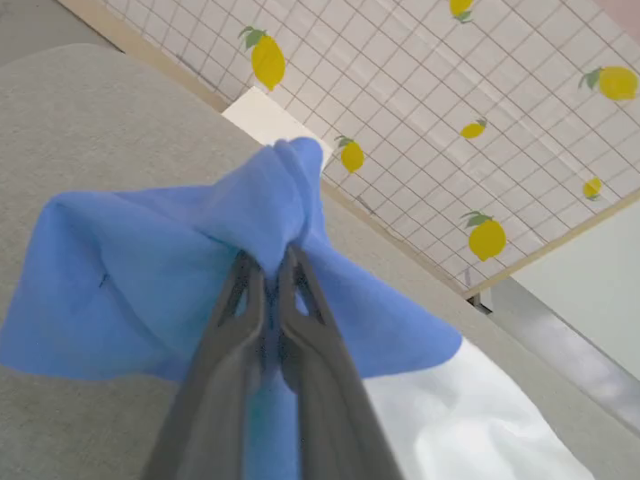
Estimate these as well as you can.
Is point (639,355) in front of point (88,109), as seen from the camera? Write 1 for yes and 0 for no.

0

Report the depth value at point (384,95).

848mm

Quick one: depth of point (381,133)?

892mm

point (368,118) further than 1600mm from cam
Write 1 for yes and 0 for no.

0

Give me the depth of point (351,126).

901mm

camera to point (327,65) distance pls

837mm

